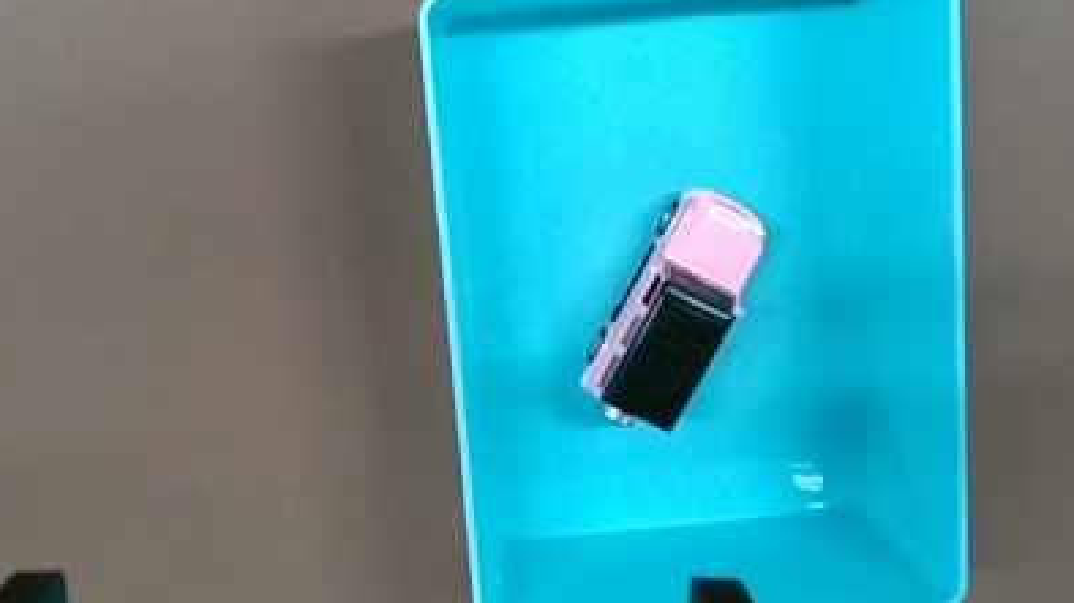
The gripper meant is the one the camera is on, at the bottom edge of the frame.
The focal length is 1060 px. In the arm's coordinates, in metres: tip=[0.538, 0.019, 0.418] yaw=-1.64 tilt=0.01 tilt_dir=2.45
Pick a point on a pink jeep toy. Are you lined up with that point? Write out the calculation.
Pink jeep toy: at (650, 361)
Where the gripper would land: (435, 231)
Error right in the image ≈ 0.111 m
Error up in the image ≈ -0.063 m
Image right, in the arm's axes = (cos(yaw), sin(yaw)) = (cos(-1.64), sin(-1.64)) = (-0.069, -0.998)
Image up, in the arm's axes = (-sin(yaw), cos(yaw)) = (0.998, -0.069)
Move = error right * image right + error up * image up = 0.111 * (-0.069, -0.998) + (-0.063) * (0.998, -0.069) = (-0.071, -0.106) m
Target = tip + move = (0.538, 0.019) + (-0.071, -0.106) = (0.467, -0.087) m
Length of the move = sqrt((-0.071)^2 + (-0.106)^2) = 0.128 m
Lined up (within 0.02 m)? 0.128 >= 0.02, so no
